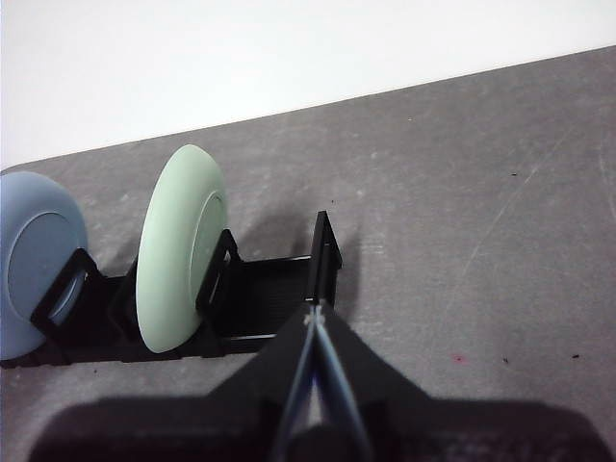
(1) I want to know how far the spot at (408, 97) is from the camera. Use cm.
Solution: 73.6 cm
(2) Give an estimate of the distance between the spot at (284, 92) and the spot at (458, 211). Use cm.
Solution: 43.5 cm
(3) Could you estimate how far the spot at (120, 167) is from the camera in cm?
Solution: 81.2 cm
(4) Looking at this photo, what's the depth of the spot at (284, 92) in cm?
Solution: 80.0 cm
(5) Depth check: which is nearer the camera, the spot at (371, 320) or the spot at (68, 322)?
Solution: the spot at (371, 320)
